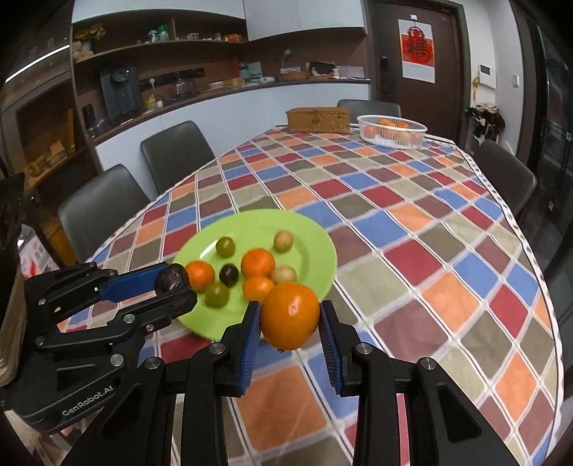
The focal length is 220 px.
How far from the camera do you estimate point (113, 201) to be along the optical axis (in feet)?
2.107

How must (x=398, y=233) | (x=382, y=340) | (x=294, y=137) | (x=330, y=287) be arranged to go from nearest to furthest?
1. (x=382, y=340)
2. (x=330, y=287)
3. (x=398, y=233)
4. (x=294, y=137)

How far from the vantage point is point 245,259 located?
251 mm

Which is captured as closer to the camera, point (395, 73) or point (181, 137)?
point (181, 137)

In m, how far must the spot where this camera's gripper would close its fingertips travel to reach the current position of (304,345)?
0.094

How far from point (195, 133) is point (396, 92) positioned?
73.56 inches

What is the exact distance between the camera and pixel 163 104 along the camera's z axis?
112.6 centimetres

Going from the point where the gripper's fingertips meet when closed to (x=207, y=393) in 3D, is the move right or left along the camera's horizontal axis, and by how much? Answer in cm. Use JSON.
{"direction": "left", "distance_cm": 2.7}

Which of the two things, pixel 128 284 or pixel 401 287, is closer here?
pixel 128 284

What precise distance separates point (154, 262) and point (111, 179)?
25.42 inches

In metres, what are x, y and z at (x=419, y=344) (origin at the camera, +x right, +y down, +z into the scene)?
(0.130, 0.098, 0.180)

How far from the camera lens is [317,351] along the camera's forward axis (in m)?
0.194

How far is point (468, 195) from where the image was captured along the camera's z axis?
14.86 inches

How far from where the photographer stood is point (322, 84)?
1.457 m

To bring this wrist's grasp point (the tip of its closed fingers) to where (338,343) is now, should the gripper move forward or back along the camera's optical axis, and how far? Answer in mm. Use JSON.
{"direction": "back", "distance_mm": 48}

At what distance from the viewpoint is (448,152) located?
1.963ft

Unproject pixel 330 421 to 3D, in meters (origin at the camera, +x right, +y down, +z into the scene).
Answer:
(0.034, 0.146, 0.141)

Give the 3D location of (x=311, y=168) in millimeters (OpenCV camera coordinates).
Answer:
(52, -191, 515)

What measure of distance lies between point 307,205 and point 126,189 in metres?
0.759

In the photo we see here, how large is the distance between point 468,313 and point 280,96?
6.717 feet

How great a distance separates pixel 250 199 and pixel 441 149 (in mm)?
724

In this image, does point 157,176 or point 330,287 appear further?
point 157,176

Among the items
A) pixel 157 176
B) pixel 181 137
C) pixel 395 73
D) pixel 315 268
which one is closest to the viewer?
pixel 315 268

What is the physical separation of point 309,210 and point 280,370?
26.0 cm

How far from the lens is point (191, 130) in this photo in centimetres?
98.2

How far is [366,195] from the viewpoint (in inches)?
15.50

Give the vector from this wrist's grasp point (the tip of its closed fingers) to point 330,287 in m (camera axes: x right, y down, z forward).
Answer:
(0.041, 0.006, 0.097)
